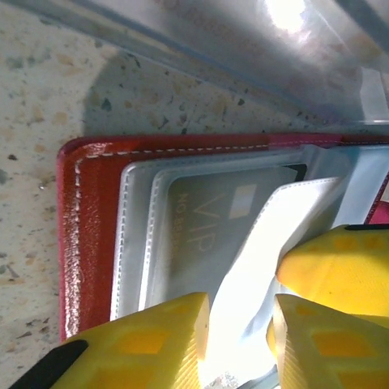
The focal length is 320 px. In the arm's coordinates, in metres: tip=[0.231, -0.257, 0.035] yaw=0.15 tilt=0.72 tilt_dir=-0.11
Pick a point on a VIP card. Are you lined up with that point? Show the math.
VIP card: pixel (221, 214)
Going straight down, the gripper lands at: (208, 275)
Offset right in the picture ≈ 0.006 m
Offset up in the picture ≈ 0.022 m
Picture right, in the arm's axes = (cos(yaw), sin(yaw)) = (cos(0.15), sin(0.15)) = (0.989, 0.149)
Picture up, in the arm's axes = (-sin(yaw), cos(yaw)) = (-0.149, 0.989)
Move = offset right × picture right + offset up × picture up = 0.006 × (0.989, 0.149) + 0.022 × (-0.149, 0.989) = (0.003, 0.023) m
Goal = tip + move = (0.231, -0.257) + (0.003, 0.023) = (0.234, -0.234) m
Distance to move = √(0.003² + 0.023²) = 0.023 m
Lined up (within 0.02 m)? 0.023 ≥ 0.02, so no
